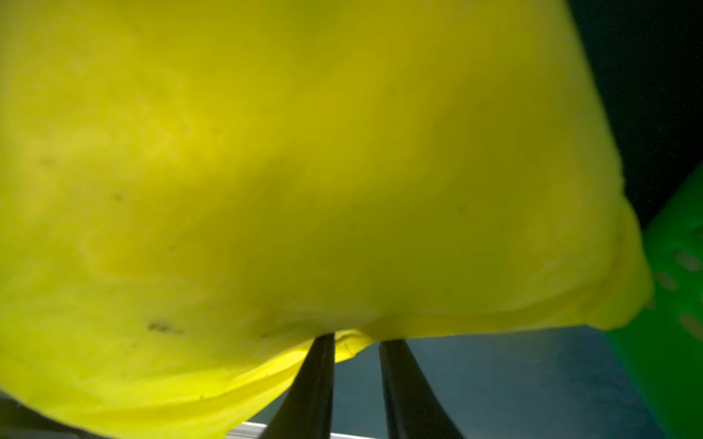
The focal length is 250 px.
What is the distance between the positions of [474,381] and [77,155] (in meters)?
0.180

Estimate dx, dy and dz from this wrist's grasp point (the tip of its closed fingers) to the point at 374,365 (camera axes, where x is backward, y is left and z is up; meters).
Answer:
(-0.033, -0.008, -0.022)

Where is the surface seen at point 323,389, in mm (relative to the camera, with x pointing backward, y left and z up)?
(-71, 7, -47)

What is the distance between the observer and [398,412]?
64 millimetres

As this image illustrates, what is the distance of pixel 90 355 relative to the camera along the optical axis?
7.8cm

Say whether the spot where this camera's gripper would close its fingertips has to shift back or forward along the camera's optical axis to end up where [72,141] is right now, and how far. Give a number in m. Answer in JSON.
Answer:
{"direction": "back", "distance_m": 0.041}

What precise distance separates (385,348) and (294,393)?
0.032 metres

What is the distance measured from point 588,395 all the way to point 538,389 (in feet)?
0.101

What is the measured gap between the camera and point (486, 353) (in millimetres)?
124

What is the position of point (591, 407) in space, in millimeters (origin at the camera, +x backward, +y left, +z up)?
(-144, -142, -106)

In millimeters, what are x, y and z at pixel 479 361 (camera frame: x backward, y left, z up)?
(-127, -67, -71)

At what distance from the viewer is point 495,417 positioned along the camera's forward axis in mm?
150

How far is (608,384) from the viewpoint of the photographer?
0.135 m

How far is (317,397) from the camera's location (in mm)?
64

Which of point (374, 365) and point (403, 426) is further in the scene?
point (374, 365)

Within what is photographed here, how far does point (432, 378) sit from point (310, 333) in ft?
0.247

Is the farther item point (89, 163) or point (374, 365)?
point (374, 365)

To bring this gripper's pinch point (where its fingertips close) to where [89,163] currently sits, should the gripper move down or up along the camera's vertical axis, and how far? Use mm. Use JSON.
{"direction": "up", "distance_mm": 62}

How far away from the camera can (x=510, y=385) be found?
0.135 meters

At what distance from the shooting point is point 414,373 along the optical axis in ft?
0.231

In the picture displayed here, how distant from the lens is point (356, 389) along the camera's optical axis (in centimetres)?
13.6

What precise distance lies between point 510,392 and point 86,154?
7.93 inches

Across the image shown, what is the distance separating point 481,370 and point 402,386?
0.091m

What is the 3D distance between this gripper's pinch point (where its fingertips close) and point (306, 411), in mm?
39
